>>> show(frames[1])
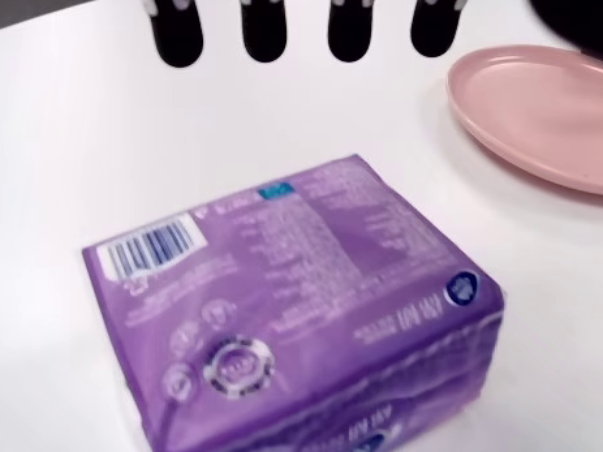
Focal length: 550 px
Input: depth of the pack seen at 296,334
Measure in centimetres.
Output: 14.9
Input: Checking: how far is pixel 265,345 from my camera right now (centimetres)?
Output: 14.6
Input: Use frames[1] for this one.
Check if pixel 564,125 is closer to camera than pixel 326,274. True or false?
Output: false
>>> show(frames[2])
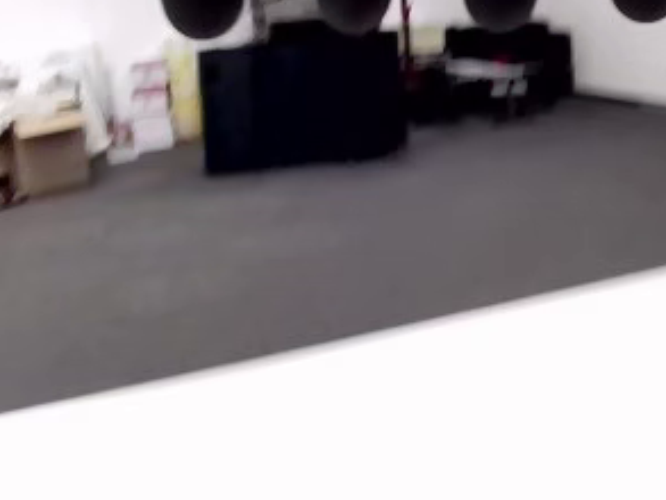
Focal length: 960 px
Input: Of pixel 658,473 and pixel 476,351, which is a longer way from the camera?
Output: pixel 476,351
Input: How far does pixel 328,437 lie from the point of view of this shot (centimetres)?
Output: 55.4
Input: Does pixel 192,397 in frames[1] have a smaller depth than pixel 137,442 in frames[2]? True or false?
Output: true
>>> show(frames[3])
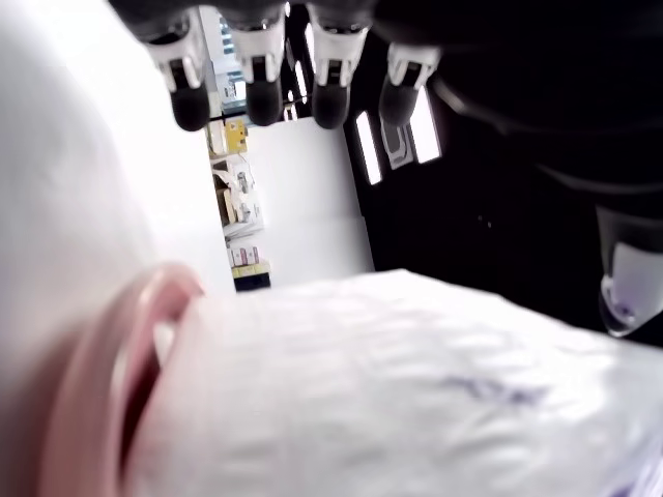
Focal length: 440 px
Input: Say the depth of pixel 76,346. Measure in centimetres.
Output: 5.9
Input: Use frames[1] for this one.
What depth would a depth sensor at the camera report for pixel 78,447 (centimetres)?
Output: 19.7
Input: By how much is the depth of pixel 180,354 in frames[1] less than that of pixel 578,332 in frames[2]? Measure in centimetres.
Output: 52.4
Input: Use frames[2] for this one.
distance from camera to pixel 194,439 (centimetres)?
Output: 57.3
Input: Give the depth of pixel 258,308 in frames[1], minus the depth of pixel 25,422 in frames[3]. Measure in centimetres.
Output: 11.8
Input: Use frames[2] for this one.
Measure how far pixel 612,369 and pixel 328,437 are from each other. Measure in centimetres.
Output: 18.9
